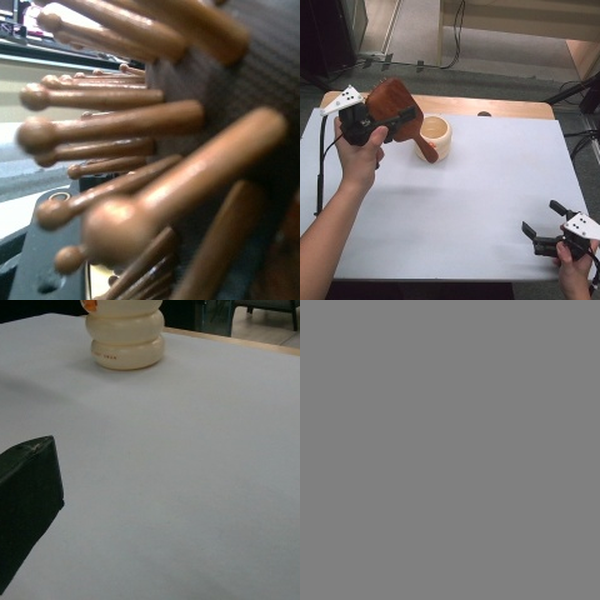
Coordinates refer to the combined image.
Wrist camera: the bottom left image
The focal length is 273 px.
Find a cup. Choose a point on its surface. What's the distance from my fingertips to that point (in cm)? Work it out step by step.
Where the fingertips would meet: pixel (197, 465), depth ≈ 11.2 cm
Cup: pixel (124, 338), depth ≈ 33.3 cm
Forward = object depth - fingertip depth = 33.3 - 11.2 = 22.1 cm
Right of the fingertips ≈ -7.2 cm
Down from the fingertips ≈ -14.4 cm
Total distance = sqrt(forward^2 + right^2 + down^2) = sqrt(22.1^2 + (-7.2)^2 + (-14.4)^2) = 27.3 cm
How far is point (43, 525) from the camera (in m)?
0.080
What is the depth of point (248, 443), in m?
0.233
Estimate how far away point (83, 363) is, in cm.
39.1
